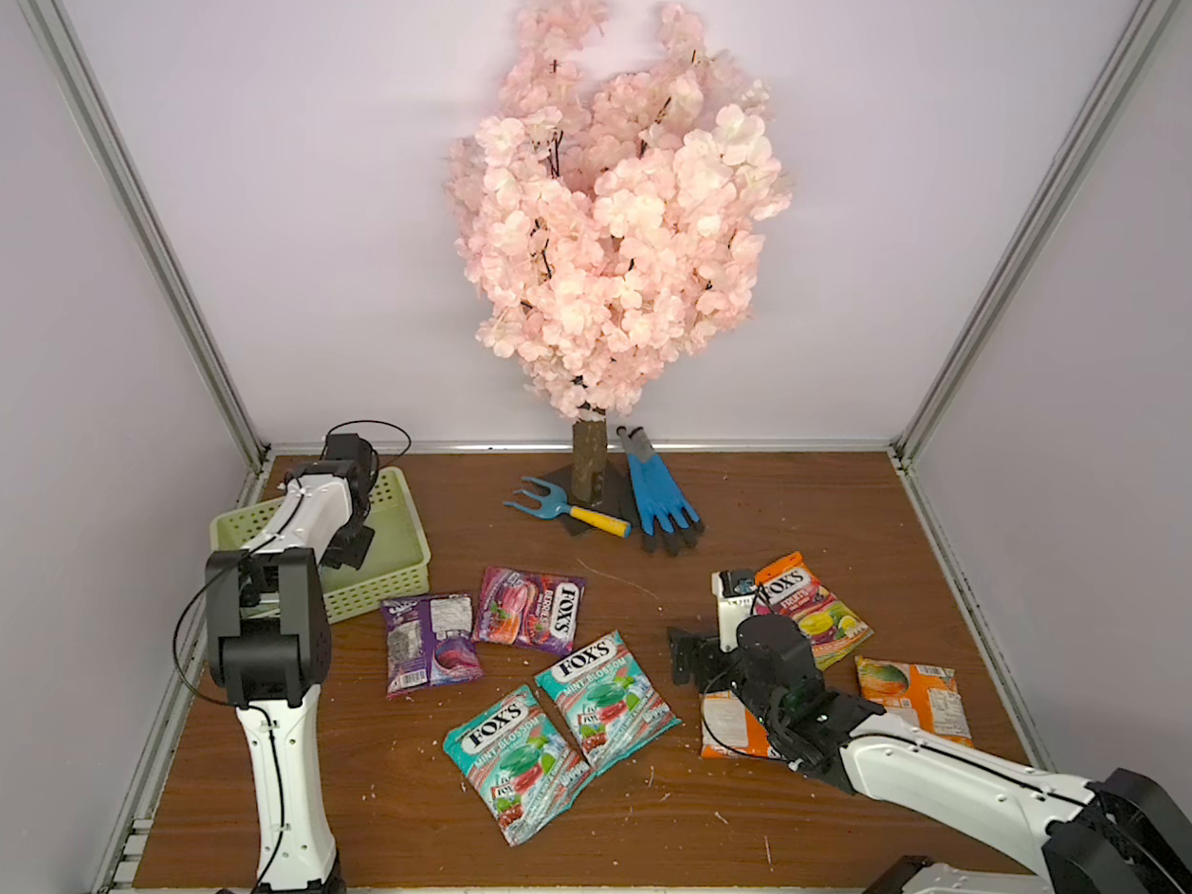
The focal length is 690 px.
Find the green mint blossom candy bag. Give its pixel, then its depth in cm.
(608, 705), 90.8 cm
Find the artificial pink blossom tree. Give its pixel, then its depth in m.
(615, 202), 0.662 m
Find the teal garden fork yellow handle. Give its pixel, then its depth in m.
(549, 509), 1.141 m
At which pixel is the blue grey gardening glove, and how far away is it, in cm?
(661, 511), 111.7 cm
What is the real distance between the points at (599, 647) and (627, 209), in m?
0.565
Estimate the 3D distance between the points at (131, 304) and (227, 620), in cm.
65.1
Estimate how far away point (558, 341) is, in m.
0.767
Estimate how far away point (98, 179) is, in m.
0.862
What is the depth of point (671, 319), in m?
0.707
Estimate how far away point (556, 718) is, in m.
0.911
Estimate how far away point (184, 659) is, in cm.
103.9
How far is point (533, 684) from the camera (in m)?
0.944
